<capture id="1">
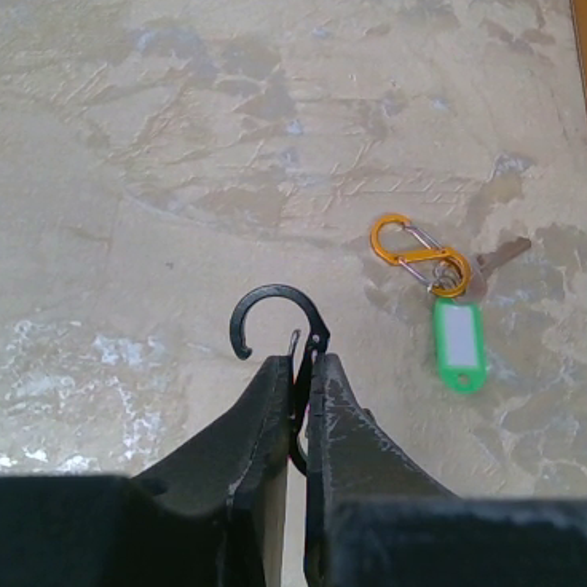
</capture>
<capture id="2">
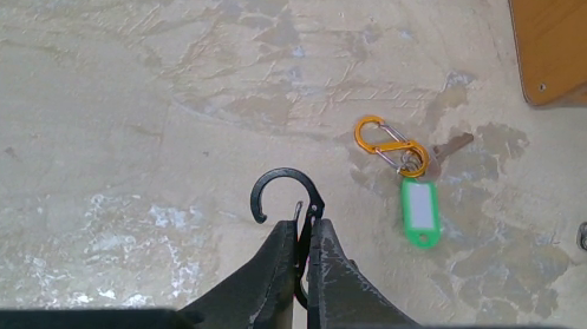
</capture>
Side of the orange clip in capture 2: right.
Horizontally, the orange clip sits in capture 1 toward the right.
